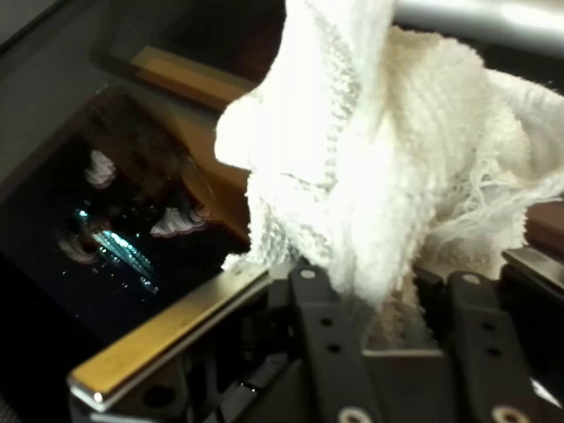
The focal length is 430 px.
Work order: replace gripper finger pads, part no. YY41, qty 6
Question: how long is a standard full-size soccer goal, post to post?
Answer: A full-size soccer goal is 7.32 m (8 yards) wide between the posts.

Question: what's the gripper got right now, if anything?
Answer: It's holding a bunched-up piece of white textured cloth.

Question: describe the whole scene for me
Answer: A black gripper with metal parts is at the bottom of the frame, with a crumpled white cloth between its fingers. Behind it is a dark, glossy surface with bright reflections on the left. A shiny metallic bar runs across the top right.

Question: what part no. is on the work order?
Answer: The part number is YY41.

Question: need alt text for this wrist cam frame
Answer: Close-up of a black robotic gripper with a crumpled white cloth in front of a dark reflective surface.

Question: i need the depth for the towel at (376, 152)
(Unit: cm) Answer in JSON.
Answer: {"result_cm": 12.1}

